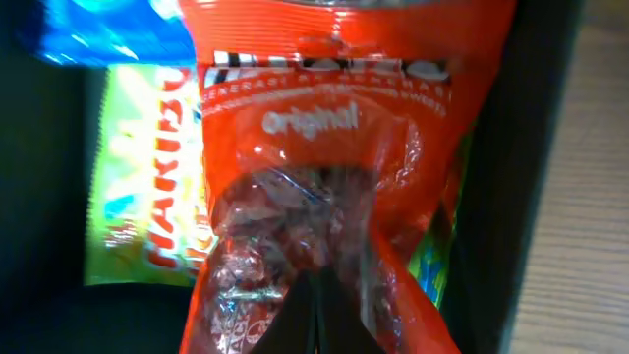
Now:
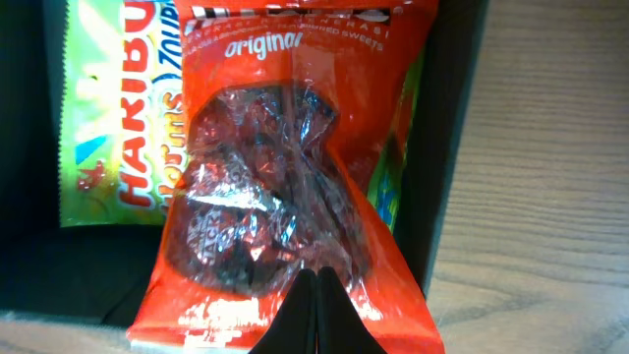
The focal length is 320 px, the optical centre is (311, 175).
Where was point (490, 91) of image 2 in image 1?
[561, 169]
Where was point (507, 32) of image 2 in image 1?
[578, 107]
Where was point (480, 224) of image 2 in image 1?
[555, 313]
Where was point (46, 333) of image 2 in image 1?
out of view
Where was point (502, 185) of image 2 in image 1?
[580, 269]
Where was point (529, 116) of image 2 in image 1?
[608, 195]
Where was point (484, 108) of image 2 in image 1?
[554, 186]
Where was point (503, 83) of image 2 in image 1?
[576, 159]
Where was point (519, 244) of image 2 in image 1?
[605, 337]
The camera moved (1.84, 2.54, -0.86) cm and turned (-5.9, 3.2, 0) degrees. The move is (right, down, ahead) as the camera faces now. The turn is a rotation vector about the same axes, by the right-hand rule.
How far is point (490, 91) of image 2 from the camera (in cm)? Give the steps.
Match in image 1: (561, 169)
Lens distortion: small
With the camera's turn undone = (561, 169) rotated by (5.9, -3.2, 0) degrees = (535, 137)
Disparity in y = 137 − 91 = 46 px
Pixels from centre = 137 − 175 = -38 px
Depth = (focal length × move down − pixels from centre × move ahead) / disparity = (320 × 2.54 − (-38) × (-0.86)) / 46 = (812.8 − 32.68) / 46 = 780.12 / 46 = 17.0 cm
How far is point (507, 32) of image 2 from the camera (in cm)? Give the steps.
Match in image 1: (578, 107)
Lens distortion: small
With the camera's turn undone = (578, 107) rotated by (5.9, -3.2, 0) degrees = (556, 75)
Disparity in x = 556 − 507 = 49 px
Pixels from centre = 556 − 311 = 245 px
Depth = (focal length × move right − pixels from centre × move ahead) / disparity = (320 × 1.84 − 245 × (-0.86)) / 49 = (588.8 − (-210.7)) / 49 = 799.5 / 49 = 16.3 cm
